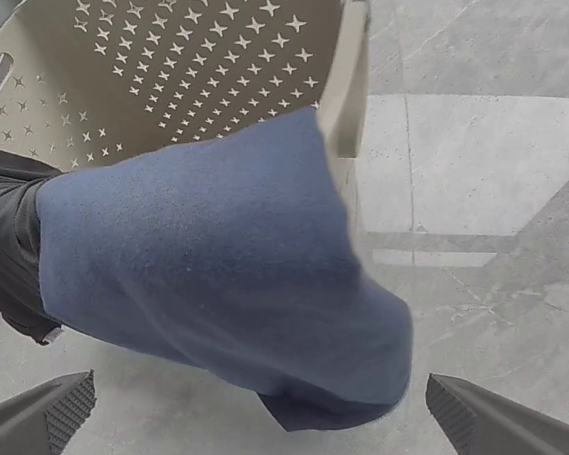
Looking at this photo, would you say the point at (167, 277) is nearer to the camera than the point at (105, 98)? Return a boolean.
True

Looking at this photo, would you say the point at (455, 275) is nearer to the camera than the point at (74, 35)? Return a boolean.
False

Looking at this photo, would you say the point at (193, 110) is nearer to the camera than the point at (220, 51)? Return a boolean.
False

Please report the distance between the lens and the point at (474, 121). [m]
0.489 meters

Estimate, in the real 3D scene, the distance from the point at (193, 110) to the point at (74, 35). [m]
0.184 meters

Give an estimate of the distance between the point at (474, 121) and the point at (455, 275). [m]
0.233 meters

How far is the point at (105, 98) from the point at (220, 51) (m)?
0.188 meters

